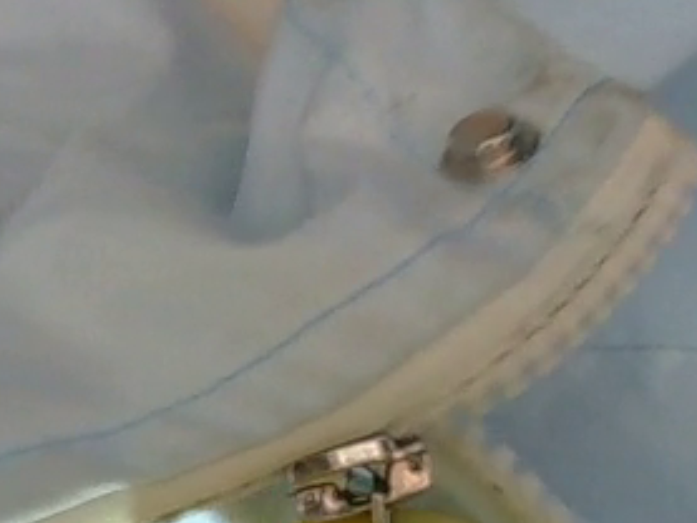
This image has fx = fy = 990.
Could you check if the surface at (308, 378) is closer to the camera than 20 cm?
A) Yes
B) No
A
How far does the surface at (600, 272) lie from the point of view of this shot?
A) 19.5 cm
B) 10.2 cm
B
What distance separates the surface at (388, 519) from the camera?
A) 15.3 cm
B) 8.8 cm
B
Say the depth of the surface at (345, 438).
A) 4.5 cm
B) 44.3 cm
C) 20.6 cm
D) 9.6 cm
D
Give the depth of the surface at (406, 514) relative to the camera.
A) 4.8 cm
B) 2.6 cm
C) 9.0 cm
C
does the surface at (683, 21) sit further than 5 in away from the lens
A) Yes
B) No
A
